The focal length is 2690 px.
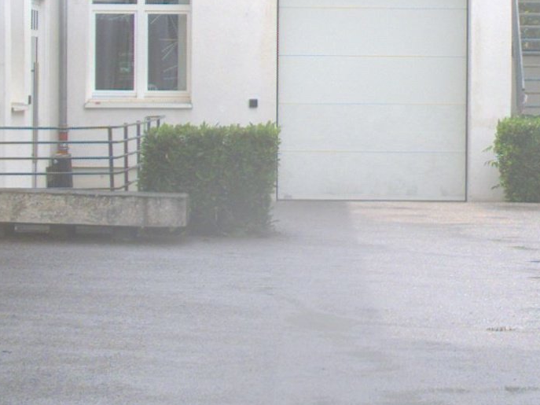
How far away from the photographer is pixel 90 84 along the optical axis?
33.8 metres

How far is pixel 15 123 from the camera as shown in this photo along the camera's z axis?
90.2ft

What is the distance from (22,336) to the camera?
14.0 metres

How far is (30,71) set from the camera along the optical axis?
27933 mm

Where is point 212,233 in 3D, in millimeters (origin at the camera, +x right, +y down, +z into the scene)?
(-478, 254, 22624)

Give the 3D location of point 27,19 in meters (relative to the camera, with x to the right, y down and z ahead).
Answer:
(-2.50, -1.87, 27.86)

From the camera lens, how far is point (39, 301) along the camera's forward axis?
16065 mm

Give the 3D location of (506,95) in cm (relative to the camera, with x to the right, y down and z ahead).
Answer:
(297, -134, 3370)

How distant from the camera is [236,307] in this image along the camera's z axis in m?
16.4

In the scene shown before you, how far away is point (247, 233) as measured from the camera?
22696 millimetres

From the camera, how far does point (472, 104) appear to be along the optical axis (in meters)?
34.4

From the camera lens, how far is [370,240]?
2203cm
